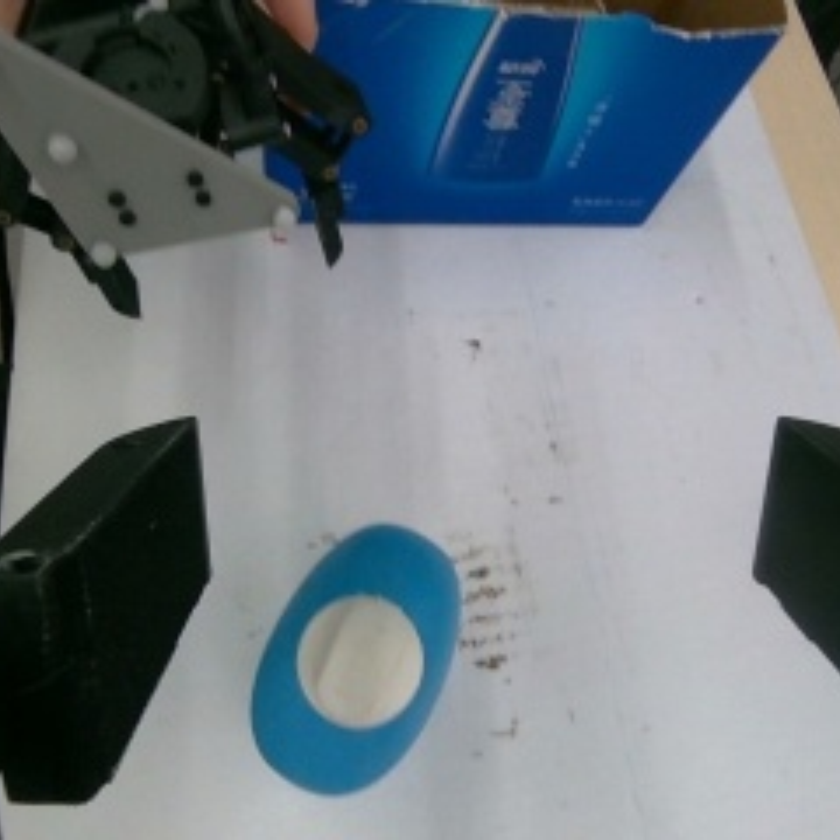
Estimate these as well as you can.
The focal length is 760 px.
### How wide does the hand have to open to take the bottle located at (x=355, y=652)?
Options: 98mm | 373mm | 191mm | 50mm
50mm

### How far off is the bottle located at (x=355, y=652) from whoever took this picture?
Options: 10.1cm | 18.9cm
18.9cm

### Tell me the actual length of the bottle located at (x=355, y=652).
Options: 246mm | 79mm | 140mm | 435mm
79mm

